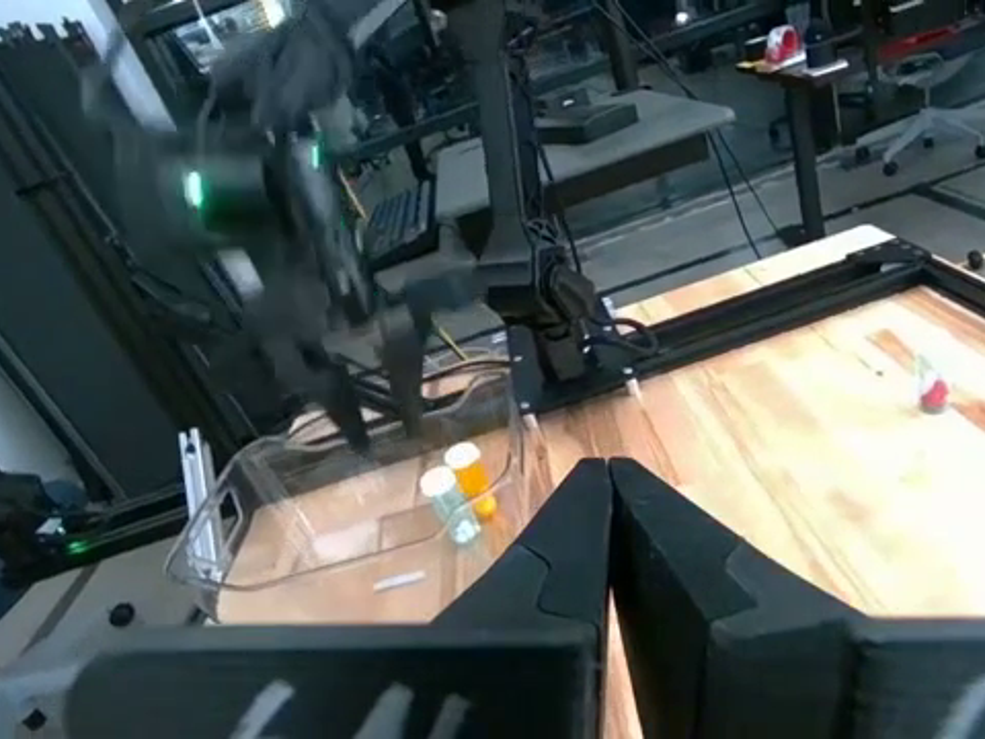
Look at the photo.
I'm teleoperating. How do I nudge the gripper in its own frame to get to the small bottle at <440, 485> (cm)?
9.9 to the left, 21.4 down and 36.0 forward
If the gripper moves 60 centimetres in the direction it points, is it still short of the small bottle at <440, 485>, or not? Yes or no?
no
